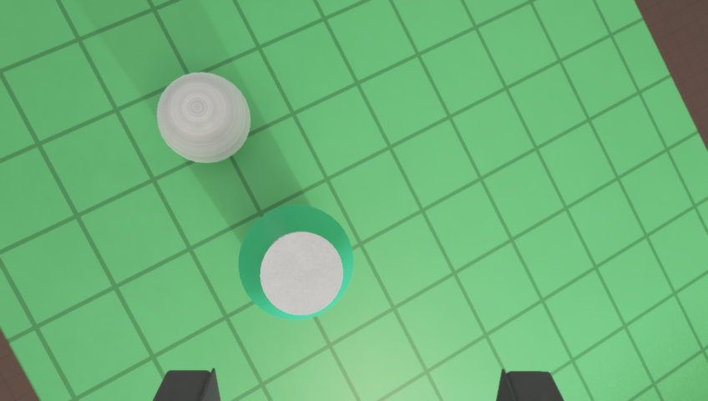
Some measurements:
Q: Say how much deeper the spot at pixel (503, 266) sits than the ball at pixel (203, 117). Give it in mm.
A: Something like 86 mm.
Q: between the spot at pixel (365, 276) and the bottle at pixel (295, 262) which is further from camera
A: That would be the spot at pixel (365, 276).
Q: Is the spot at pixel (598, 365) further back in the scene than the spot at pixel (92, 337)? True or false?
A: true
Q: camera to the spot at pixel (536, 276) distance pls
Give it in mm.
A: Looks like 348 mm.
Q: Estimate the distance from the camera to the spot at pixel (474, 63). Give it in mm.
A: The depth is 349 mm.
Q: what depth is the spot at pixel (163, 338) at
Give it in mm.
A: Estimated at 301 mm.
